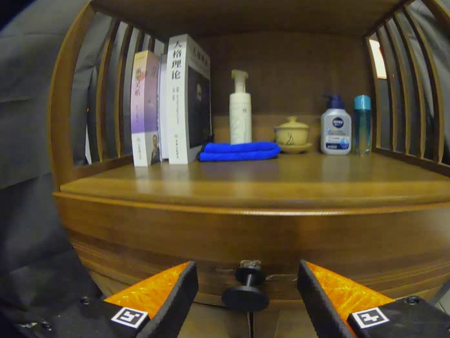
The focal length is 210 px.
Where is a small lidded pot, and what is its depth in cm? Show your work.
Location: (292, 133)
Edge pixels: (275, 137), (309, 133)
Apparent size = √((309 − 275)² + (137 − 133)²) = 34 px
Real size ≈ 6.9 cm
Depth = focal length × real size ÷ apparent size = 210 × 6.9 ÷ 34 = 42.6 cm
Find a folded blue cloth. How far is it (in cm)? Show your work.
Location: (239, 148)
Edge pixels: (200, 153), (280, 150)
Apparent size = √((280 − 200)² + (153 − 150)²) = 80 px
Real size ≈ 13.5 cm
Depth = focal length × real size ÷ apparent size = 210 × 13.5 ÷ 80 = 35.4 cm
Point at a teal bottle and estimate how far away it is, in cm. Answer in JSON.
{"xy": [362, 122], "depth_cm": 37.4}
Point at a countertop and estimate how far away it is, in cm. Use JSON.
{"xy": [260, 183], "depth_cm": 20.5}
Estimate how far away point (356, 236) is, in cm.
14.7
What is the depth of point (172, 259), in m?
0.175
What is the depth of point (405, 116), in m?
0.302
